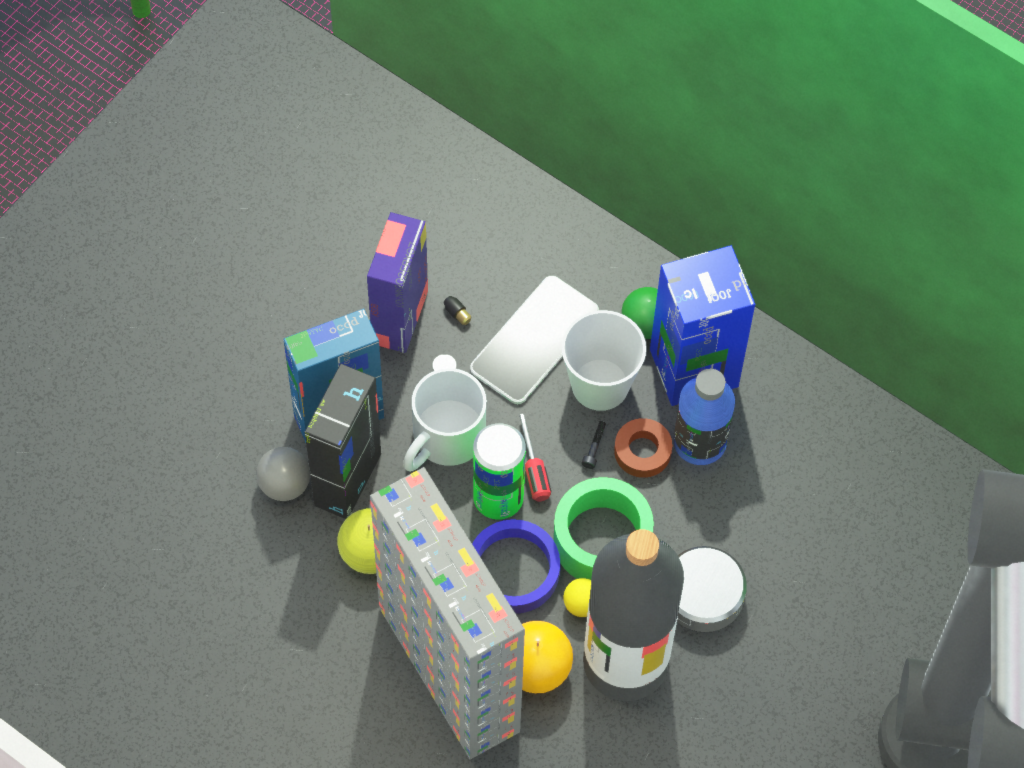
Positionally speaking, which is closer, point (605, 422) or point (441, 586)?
point (441, 586)

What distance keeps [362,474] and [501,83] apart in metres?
0.70

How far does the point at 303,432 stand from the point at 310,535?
11.2 centimetres

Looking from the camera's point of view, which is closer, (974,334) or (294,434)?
(294,434)

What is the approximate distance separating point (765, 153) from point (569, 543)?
555mm

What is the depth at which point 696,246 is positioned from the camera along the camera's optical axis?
131.80 inches

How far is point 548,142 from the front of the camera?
3385 millimetres

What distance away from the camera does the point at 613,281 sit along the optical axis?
9.783 ft

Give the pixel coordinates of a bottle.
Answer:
[704,418]

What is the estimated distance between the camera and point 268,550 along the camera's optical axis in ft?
9.31

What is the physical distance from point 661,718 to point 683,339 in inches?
15.24

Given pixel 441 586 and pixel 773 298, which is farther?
pixel 773 298

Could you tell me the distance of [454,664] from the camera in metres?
2.56

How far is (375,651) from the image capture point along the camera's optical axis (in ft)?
9.15

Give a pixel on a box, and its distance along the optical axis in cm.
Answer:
(343,441), 269.2 cm

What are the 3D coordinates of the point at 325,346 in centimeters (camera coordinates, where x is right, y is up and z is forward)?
(-18.8, 3.8, 273.5)

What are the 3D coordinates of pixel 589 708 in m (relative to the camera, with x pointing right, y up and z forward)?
(0.079, -0.331, 2.766)

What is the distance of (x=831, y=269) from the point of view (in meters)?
3.18

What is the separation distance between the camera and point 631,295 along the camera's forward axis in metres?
2.92
